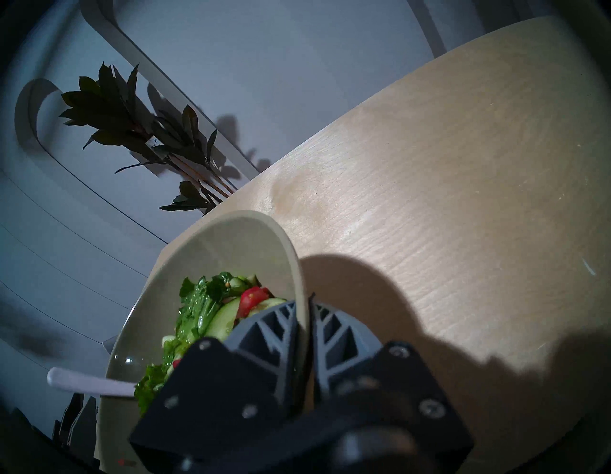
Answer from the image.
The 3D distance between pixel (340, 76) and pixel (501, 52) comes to 135 cm.
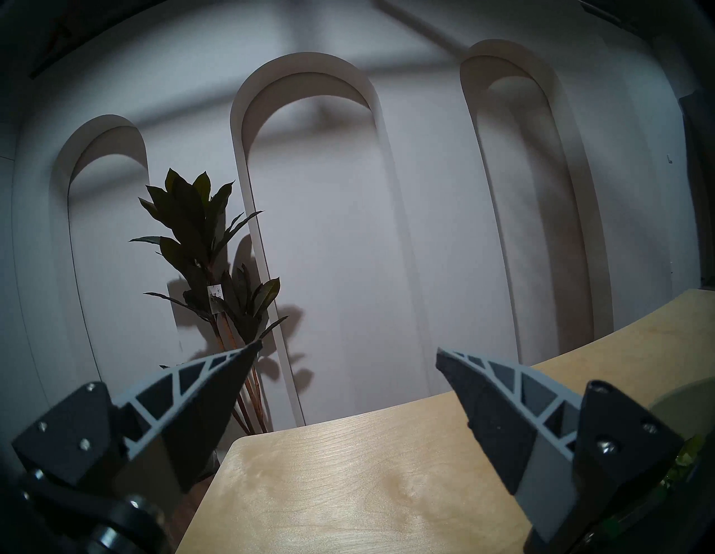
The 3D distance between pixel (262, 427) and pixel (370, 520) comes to 139 cm.
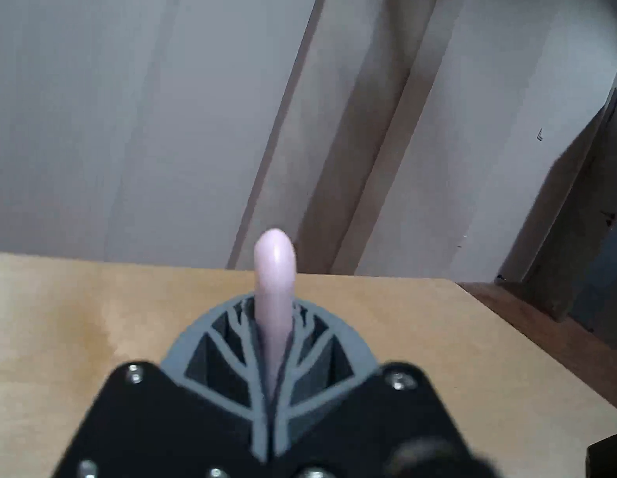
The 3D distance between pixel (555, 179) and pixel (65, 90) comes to 400 cm.
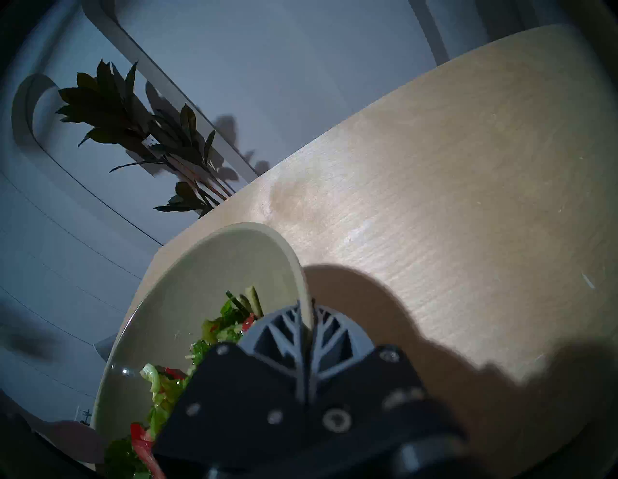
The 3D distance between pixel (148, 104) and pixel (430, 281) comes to 181 cm.
